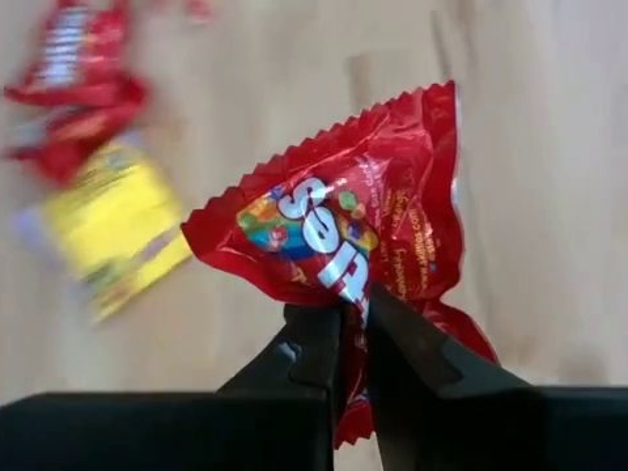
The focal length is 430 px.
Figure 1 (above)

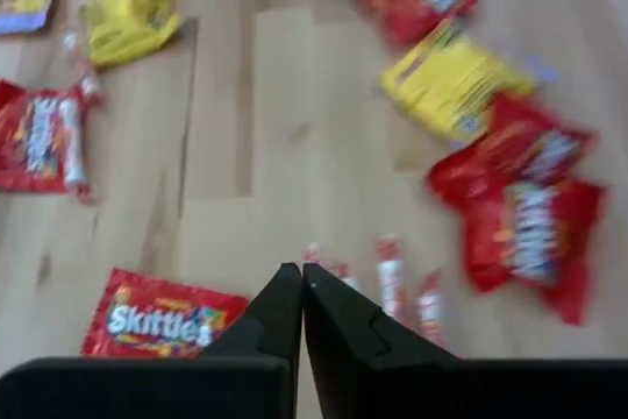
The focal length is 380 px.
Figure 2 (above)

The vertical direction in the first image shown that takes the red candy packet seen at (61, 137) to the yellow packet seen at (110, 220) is down.
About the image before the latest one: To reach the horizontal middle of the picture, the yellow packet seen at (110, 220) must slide right.
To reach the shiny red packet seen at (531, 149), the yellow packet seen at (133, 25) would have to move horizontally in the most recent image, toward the right.
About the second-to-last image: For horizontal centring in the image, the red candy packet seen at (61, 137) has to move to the right.
